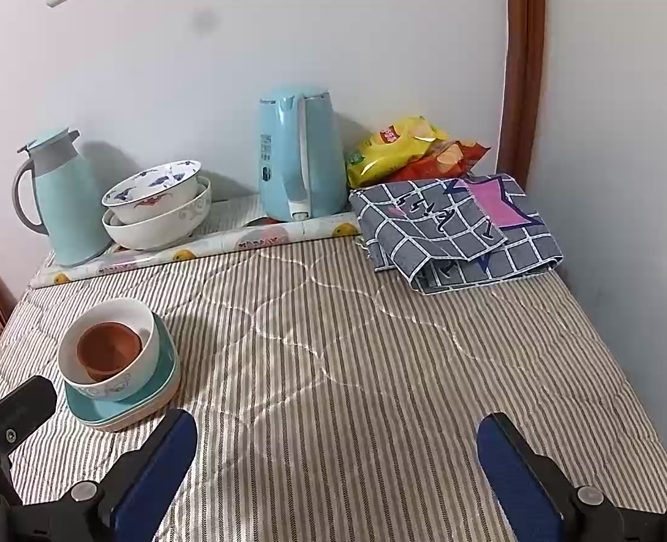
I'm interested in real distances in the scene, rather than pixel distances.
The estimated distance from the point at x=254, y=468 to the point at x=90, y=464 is 19 centimetres.
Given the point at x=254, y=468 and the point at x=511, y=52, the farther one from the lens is the point at x=511, y=52.
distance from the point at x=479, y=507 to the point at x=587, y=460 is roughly 13 centimetres
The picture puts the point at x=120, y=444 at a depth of 32 centimetres.
